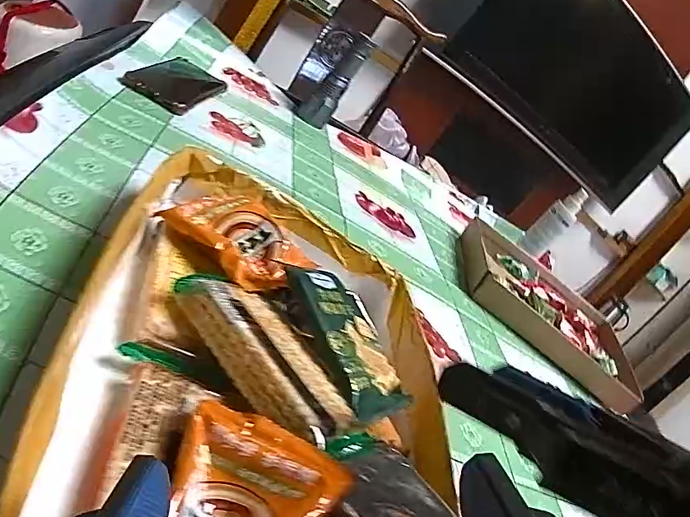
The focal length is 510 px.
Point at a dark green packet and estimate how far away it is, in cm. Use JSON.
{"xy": [331, 318], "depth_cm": 25.5}
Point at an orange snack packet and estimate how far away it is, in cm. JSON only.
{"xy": [254, 488], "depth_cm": 16.7}
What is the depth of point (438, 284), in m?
0.523
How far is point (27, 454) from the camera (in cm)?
12.9
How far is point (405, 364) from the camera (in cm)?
32.2
